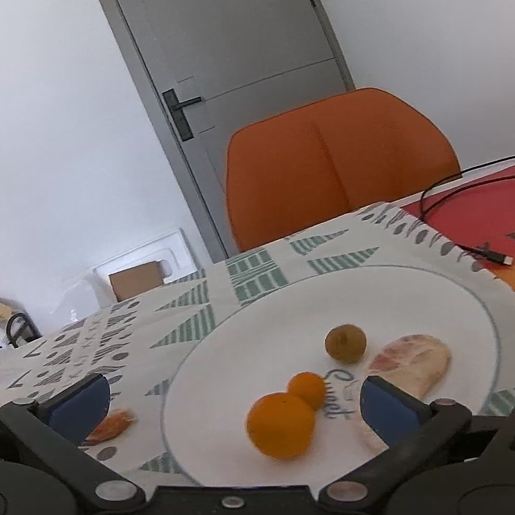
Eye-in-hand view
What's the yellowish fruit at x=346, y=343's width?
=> ~1.1 in
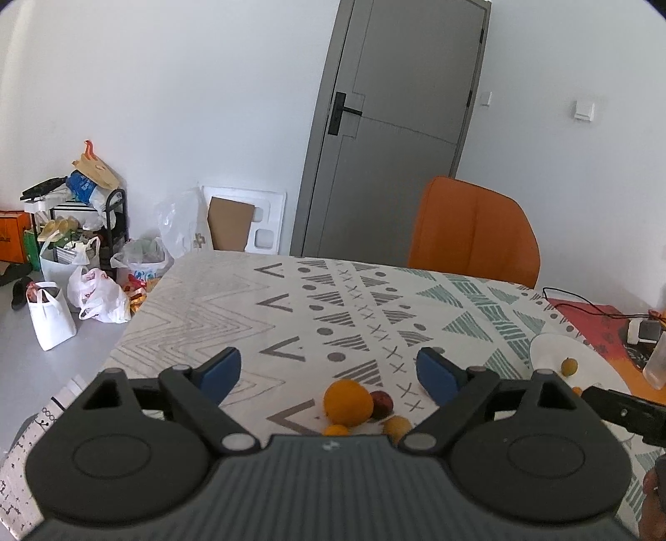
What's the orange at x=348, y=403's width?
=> ~1.5 in
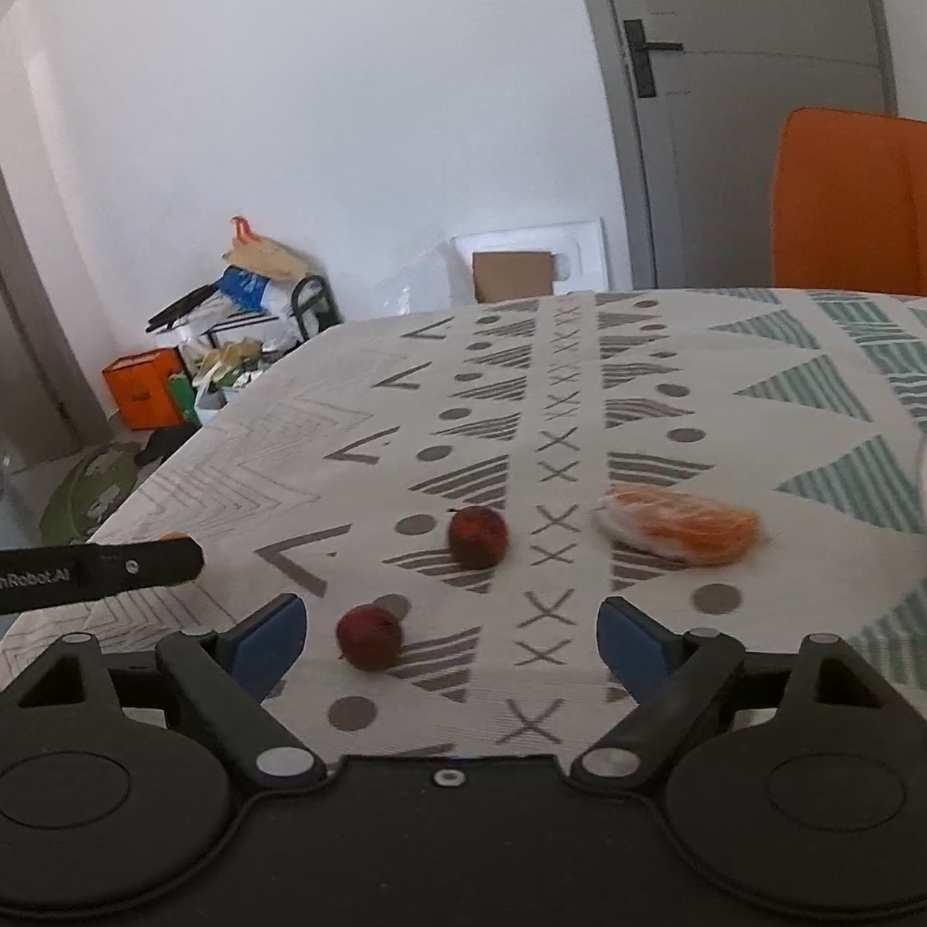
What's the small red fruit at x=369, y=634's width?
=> ~0.9 in
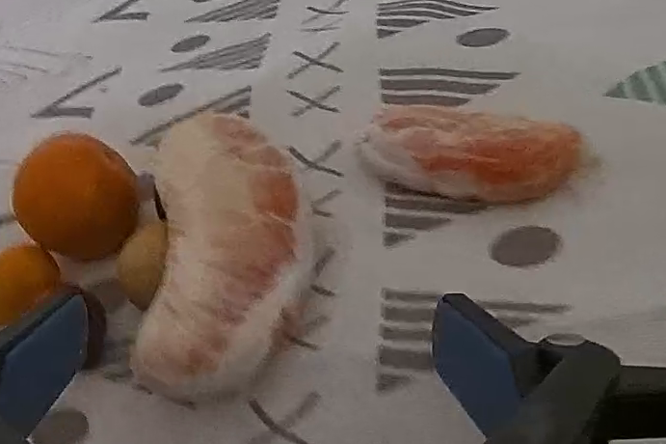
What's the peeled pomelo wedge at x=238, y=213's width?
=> ~1.5 in
